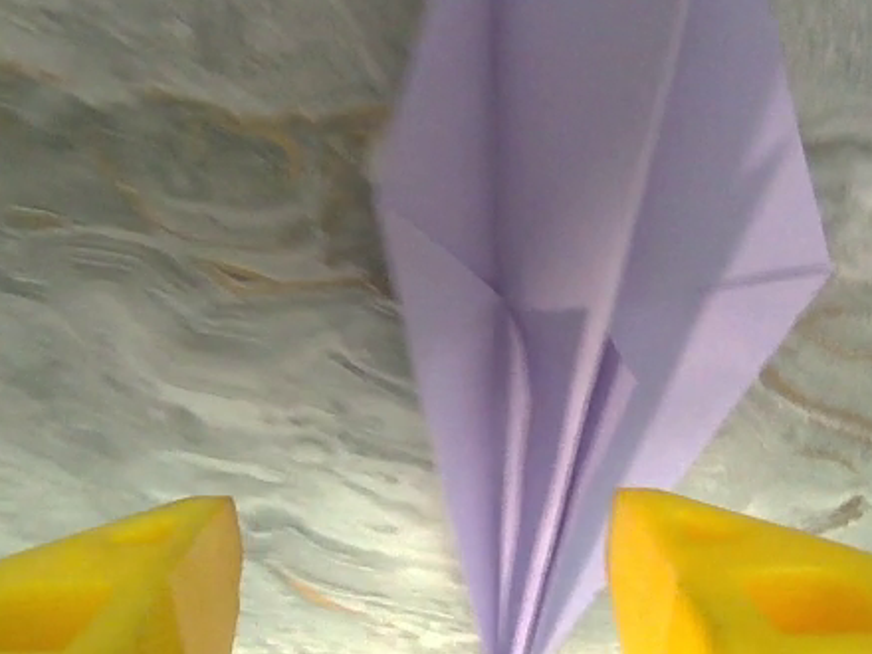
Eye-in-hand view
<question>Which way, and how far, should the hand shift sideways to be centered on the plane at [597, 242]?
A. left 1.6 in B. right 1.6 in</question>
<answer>B. right 1.6 in</answer>
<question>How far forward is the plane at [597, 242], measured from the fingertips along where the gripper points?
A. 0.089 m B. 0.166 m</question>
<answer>A. 0.089 m</answer>
